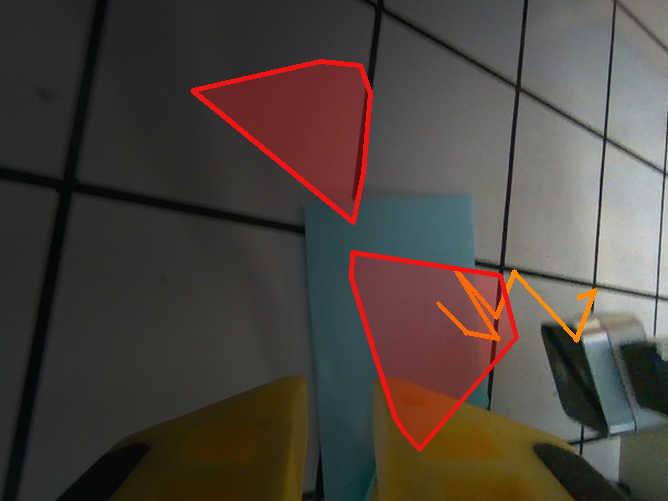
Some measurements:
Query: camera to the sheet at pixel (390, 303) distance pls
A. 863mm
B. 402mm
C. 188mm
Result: C. 188mm
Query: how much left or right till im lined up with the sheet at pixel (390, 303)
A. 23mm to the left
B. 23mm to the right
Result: B. 23mm to the right
